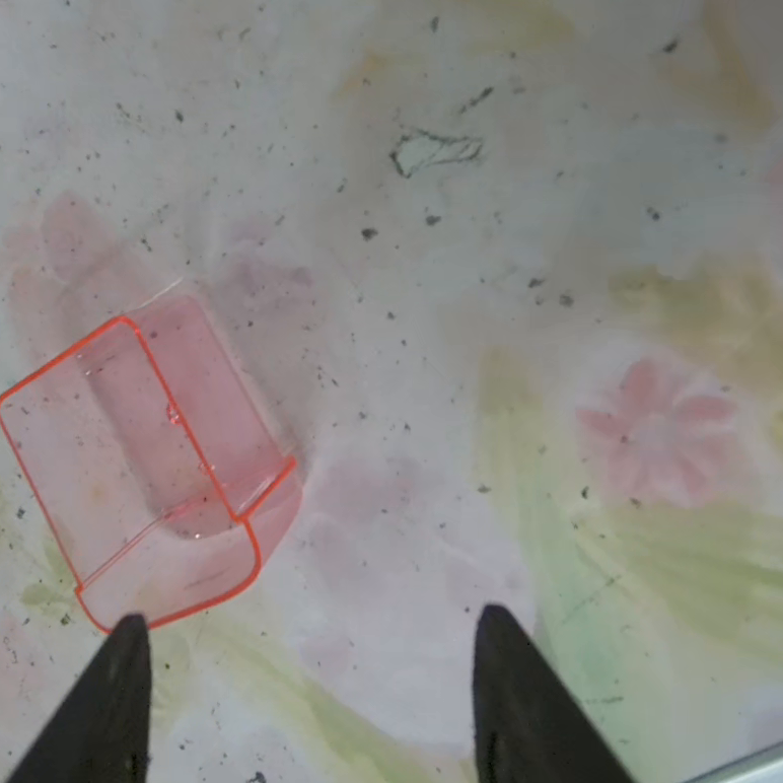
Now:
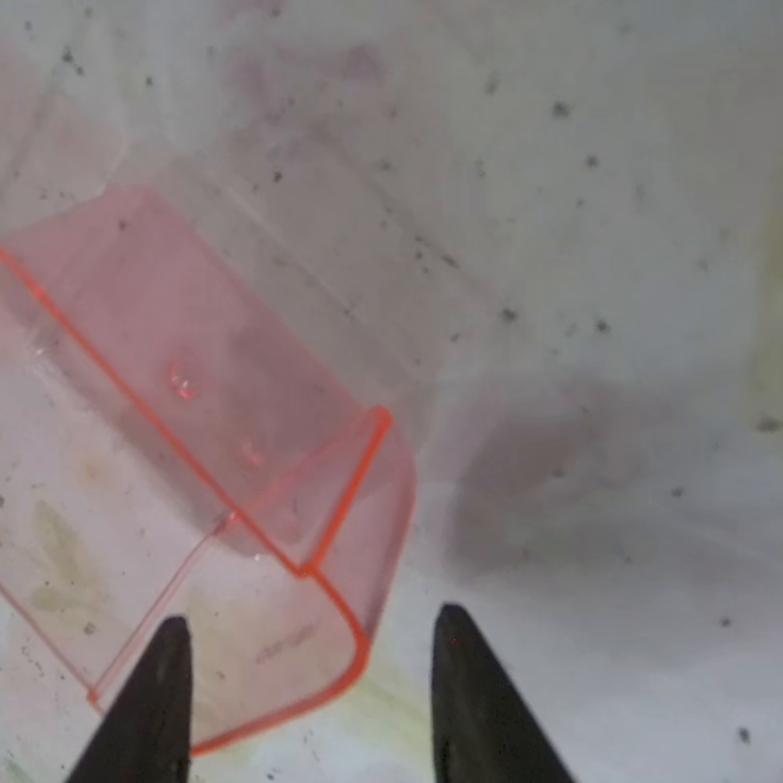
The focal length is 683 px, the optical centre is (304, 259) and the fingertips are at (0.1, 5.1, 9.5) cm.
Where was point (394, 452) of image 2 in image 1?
[292, 484]
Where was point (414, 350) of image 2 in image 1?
[312, 428]
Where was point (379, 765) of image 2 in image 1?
[262, 729]
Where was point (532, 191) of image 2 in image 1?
[376, 352]
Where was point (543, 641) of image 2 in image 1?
[374, 623]
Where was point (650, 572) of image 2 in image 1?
[429, 576]
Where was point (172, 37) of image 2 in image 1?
[205, 243]
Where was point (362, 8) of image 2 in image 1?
[303, 251]
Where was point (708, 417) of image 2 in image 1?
[456, 482]
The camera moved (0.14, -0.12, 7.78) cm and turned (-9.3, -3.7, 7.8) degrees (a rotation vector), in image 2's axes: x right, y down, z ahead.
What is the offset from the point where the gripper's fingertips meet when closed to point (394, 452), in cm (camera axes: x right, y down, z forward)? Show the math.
In image 1: (292, 484)
Lens distortion: small, but non-square pixels can throw off triangulation
Estimated depth ~ 10.0 cm
Right of the camera ~ 1.3 cm
Down from the camera ~ 2.6 cm
From the fingertips = (right, down, depth) - fingertips = (1.3, 2.6, 10.0) - (0.1, 5.1, 9.5) = (1.2, -2.5, 0.5) cm
If I closed now, would that point be between the fingertips? no
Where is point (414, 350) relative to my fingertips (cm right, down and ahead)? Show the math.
In image 1: (312, 428)
Lens distortion: small
Corrected for the turn = (312, 428) rotated by (9.3, 3.7, -7.8) degrees = (370, 309)
Parallax in x = 370 - 414 = -44 px
Pixels from centre = 370 - 304 = 66 px
Depth = (focal length * move right - pixels from centre * move ahead) / parallax = (683 * 0.14 - 66 * 7.78) / (-44) = (95.62 - 513.48) / (-44) = -417.86 / (-44) = 9.5 cm
Right of the camera = (x - centre x) * depth / focal length = (414 - 304) * 9.5 / 683 = 1.5 cm
Down from the camera = (y - centre y) * depth / focal length = (350 - 259) * 9.5 / 683 = 1.3 cm
From the fingertips = (right, down, depth) - fingertips = (1.5, 1.3, 9.5) - (0.1, 5.1, 9.5) = (1.4, -3.8, 0.0) cm
If I closed now, would that point be between the fingertips? no
